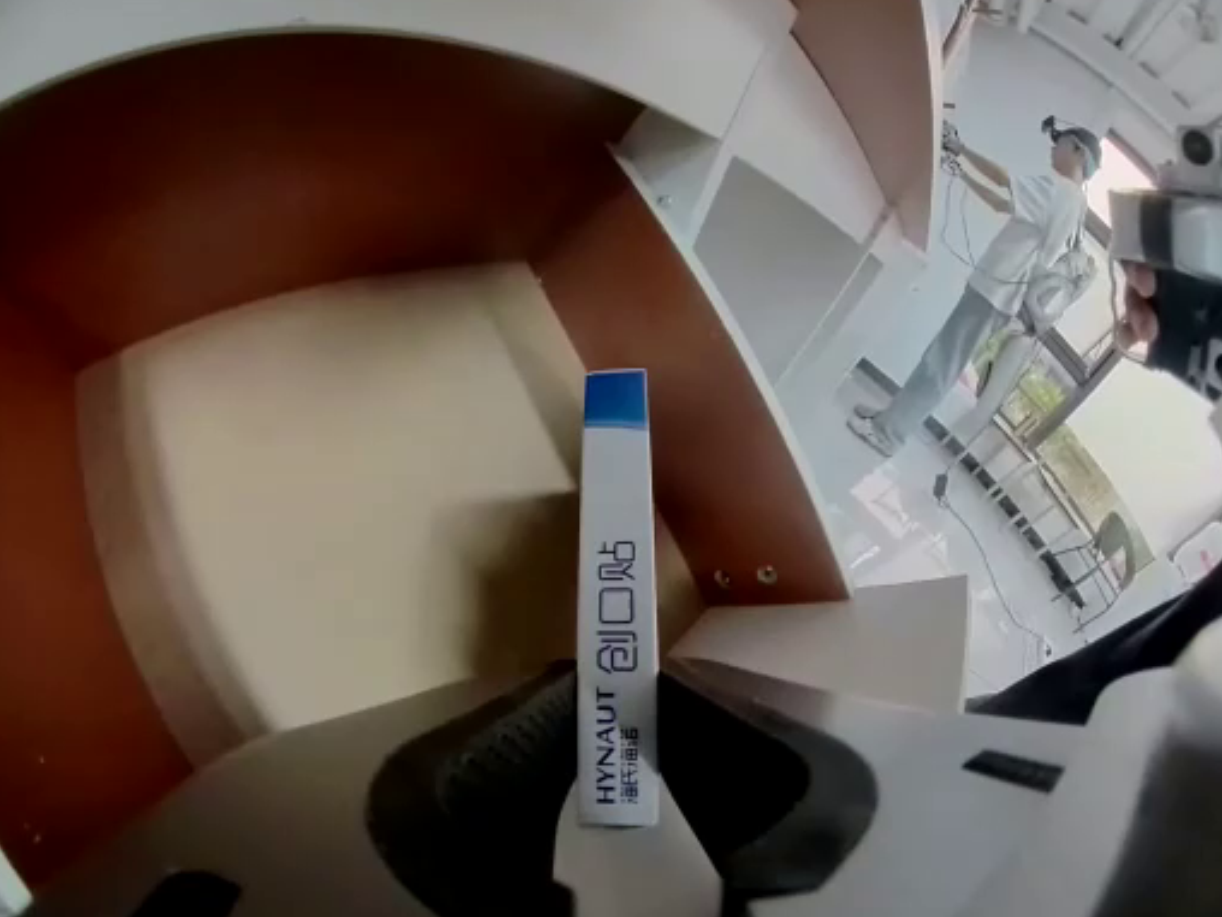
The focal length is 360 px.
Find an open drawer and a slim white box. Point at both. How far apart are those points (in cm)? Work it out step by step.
Open drawer: pixel (309, 482), depth ≈ 12.8 cm
Slim white box: pixel (612, 566), depth ≈ 10.2 cm
Offset in the image plane ≈ 13.2 cm
Depth offset = 12.8 - 10.2 = 2.6 cm
Distance = √(offset in the image plane² + depth offset²) = √(13.2² + 2.6²) = 13.5 cm
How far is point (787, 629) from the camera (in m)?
0.167
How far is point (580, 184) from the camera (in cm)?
17.1
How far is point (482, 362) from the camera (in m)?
0.189
